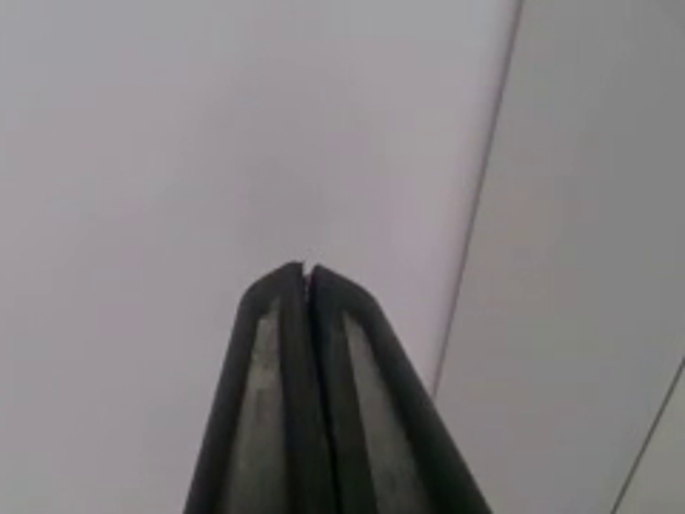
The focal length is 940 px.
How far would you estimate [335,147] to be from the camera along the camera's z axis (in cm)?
68.6

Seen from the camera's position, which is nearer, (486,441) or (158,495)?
(486,441)

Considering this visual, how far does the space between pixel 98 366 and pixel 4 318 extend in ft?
0.302

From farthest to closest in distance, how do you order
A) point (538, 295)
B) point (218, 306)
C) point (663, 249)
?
point (218, 306) → point (538, 295) → point (663, 249)

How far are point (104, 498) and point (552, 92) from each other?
23.61 inches

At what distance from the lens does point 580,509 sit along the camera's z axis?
1.711 feet

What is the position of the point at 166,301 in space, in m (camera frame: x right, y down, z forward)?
(-0.145, 0.036, 0.758)

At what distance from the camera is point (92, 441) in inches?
33.62

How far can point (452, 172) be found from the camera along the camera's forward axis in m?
0.709

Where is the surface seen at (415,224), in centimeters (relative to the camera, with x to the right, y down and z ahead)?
(5.3, -2.4, 73.5)

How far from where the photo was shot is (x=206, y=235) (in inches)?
28.41

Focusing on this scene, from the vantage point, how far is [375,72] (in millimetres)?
655

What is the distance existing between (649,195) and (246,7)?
0.298 meters

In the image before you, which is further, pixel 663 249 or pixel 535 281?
pixel 535 281

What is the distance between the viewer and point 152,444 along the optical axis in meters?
0.861

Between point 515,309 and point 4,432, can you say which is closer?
point 515,309

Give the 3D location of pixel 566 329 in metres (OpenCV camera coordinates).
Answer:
(0.123, 0.042, 0.541)

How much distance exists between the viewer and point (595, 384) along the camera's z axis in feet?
1.664

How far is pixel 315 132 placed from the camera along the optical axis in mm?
678

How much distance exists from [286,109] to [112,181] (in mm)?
139

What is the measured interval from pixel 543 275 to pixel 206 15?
27.0cm

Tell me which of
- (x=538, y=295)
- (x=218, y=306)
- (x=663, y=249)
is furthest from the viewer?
(x=218, y=306)

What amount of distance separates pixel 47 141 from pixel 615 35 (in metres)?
0.385
